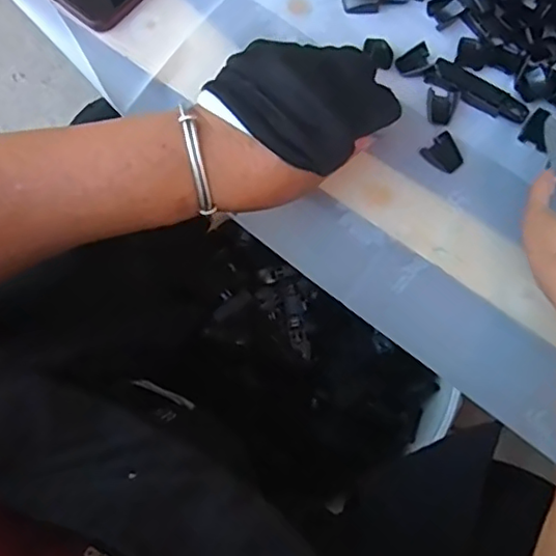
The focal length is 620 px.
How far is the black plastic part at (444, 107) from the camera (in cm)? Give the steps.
Edges: (442, 92), (442, 126)
Physical span ≈ 2.2 cm
Span in pixels = 126 − 92 = 34 px
Depth = focal length × physical span ÷ span in pixels = 620 × 2.2 ÷ 34 = 40.1 cm
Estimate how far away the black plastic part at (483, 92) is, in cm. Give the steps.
Edges: (431, 67), (526, 118)
Physical span ≈ 6.8 cm
Span in pixels = √((526 − 431)² + (118 − 67)²) = 108 px
Depth = focal length × physical span ÷ span in pixels = 620 × 6.8 ÷ 108 = 39.0 cm
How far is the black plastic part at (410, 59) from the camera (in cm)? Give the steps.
Edges: (397, 71), (429, 51)
Physical span ≈ 2.4 cm
Span in pixels = √((429 − 397)² + (71 − 51)²) = 38 px
Depth = focal length × physical span ÷ span in pixels = 620 × 2.4 ÷ 38 = 39.2 cm
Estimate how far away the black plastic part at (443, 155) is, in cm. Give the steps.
Edges: (433, 139), (457, 170)
Physical span ≈ 2.4 cm
Span in pixels = √((457 − 433)² + (170 − 139)²) = 39 px
Depth = focal length × physical span ÷ span in pixels = 620 × 2.4 ÷ 39 = 38.2 cm
